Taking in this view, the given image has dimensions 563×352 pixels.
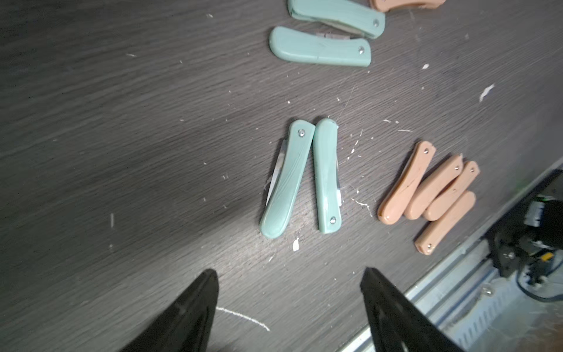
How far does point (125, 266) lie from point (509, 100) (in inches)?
18.38

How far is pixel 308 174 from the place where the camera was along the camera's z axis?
180 mm

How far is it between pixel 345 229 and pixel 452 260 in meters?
0.167

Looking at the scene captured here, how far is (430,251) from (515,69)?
10.73 inches

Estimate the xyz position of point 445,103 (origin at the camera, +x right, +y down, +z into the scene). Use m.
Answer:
(0.187, -0.072, 0.232)

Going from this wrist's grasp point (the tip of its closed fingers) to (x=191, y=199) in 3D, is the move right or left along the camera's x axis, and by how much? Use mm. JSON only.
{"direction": "left", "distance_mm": 72}

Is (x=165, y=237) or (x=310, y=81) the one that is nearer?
(x=165, y=237)

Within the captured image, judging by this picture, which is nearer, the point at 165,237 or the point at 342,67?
the point at 165,237

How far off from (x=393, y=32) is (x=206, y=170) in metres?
0.225

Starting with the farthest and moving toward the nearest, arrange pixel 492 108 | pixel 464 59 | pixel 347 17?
pixel 492 108 → pixel 464 59 → pixel 347 17

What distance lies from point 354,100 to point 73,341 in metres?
0.274

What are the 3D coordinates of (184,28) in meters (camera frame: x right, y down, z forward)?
(-0.075, -0.096, 0.143)

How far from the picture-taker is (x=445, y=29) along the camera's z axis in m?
0.227

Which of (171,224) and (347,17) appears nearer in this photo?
(171,224)

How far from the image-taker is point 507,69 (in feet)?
0.877

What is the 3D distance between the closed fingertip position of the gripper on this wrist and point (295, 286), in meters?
0.098

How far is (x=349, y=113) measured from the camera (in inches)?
7.52

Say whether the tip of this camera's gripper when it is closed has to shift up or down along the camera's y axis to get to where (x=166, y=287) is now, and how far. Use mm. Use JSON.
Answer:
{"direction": "down", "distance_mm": 32}

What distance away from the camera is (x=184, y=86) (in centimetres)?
14.4

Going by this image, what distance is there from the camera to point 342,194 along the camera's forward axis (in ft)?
0.629

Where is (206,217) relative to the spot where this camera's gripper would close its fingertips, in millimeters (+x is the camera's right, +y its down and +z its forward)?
(-62, -16, 58)

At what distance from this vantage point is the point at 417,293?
0.750 ft

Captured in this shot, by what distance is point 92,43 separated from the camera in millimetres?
127

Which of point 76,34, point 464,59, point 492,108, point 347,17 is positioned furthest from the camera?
point 492,108

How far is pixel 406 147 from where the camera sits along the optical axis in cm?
21.5

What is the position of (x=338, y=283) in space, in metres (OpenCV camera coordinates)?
(0.051, 0.105, 0.194)

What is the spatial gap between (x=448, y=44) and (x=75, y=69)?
0.348 m
